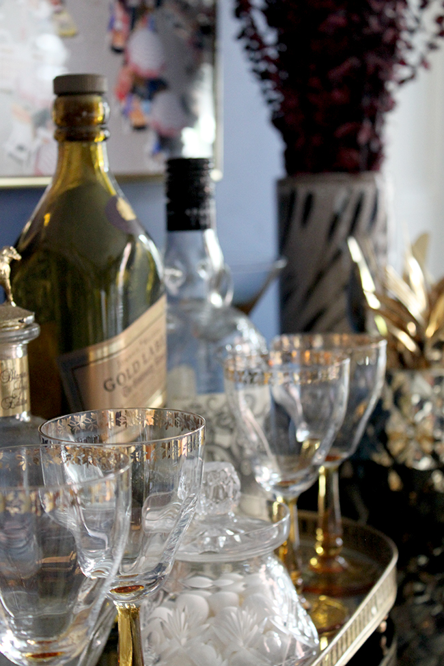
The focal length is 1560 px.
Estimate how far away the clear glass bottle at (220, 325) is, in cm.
106.3
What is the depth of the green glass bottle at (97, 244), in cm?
92.5
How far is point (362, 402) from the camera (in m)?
1.019
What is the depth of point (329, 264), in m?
1.326
